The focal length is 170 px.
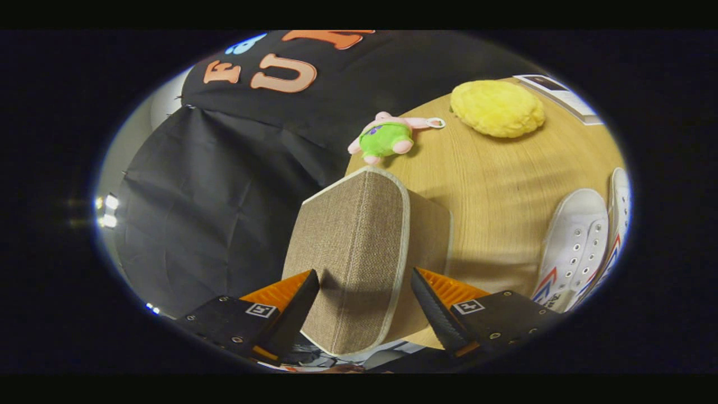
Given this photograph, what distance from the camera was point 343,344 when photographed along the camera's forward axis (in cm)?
11.1

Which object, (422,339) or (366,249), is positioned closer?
(366,249)

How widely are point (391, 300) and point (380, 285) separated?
2.0 centimetres

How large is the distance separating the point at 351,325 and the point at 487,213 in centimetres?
23.8

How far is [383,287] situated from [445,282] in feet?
0.175

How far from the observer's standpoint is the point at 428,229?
0.612 feet

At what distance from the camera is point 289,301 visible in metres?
0.092

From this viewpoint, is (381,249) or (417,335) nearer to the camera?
(381,249)

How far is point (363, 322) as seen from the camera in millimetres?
119

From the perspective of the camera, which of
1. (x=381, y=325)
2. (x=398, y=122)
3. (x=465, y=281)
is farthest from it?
(x=398, y=122)

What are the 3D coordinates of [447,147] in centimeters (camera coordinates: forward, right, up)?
(28.5, 19.7, 12.9)

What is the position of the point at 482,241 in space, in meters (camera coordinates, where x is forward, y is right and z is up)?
(0.186, 0.193, -0.046)

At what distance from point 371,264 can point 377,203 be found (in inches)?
2.07

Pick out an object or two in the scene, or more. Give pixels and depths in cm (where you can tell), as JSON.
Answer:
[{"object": "storage box lid", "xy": [350, 252], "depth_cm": 13.6}, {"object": "counter", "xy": [493, 179]}]

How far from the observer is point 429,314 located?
8.9 centimetres

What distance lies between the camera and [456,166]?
25.9 centimetres

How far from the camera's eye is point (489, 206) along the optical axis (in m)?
0.189

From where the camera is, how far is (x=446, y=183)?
0.890ft
